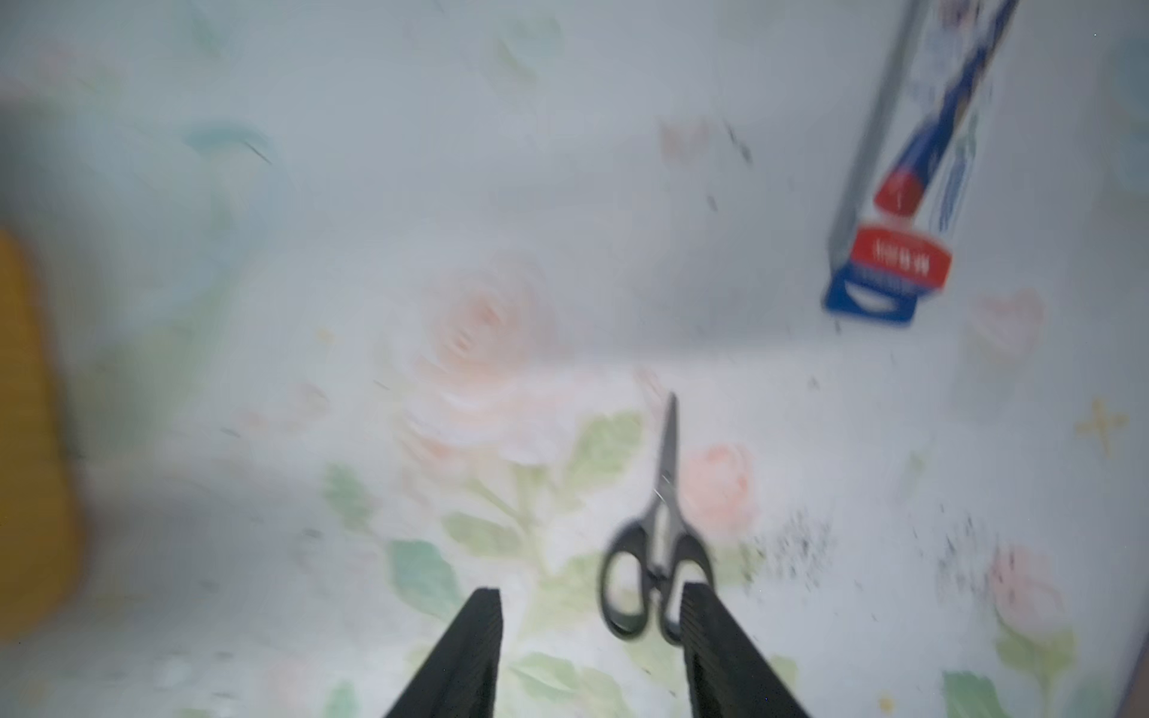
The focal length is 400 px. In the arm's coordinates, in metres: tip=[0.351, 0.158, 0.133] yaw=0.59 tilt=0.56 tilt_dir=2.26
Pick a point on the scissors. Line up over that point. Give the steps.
Scissors: at (632, 542)
Going straight down, the gripper lands at: (591, 489)
Gap right in the picture ≈ 0.022 m
Gap up in the picture ≈ -0.025 m
Picture right, in the arm's axes = (cos(yaw), sin(yaw)) = (cos(0.59), sin(0.59)) = (0.831, 0.556)
Picture up, in the arm's axes = (-sin(yaw), cos(yaw)) = (-0.556, 0.831)
Move = gap right × picture right + gap up × picture up = 0.022 × (0.831, 0.556) + (-0.025) × (-0.556, 0.831) = (0.032, -0.009) m
Target = tip + move = (0.351, 0.158) + (0.032, -0.009) = (0.383, 0.149) m
Length of the move = √(0.032² + (-0.009)²) = 0.033 m
Lined up before moving (within 0.02 m)? 0.033 ≥ 0.02, so no
